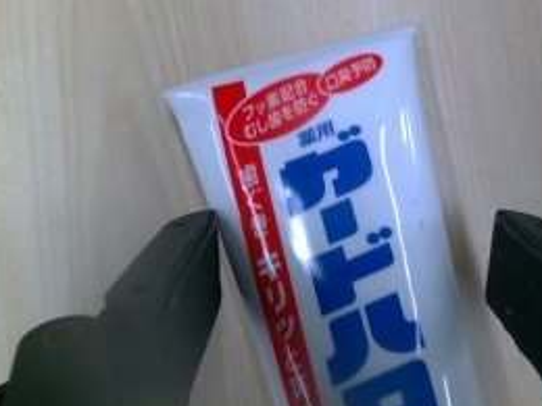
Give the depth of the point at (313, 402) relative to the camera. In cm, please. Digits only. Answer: 8.9
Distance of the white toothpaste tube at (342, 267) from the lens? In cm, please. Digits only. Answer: 9.0
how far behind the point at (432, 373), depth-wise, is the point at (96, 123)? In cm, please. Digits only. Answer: 4.1
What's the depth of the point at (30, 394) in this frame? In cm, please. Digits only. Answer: 5.5
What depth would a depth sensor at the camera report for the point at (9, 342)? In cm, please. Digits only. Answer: 12.6
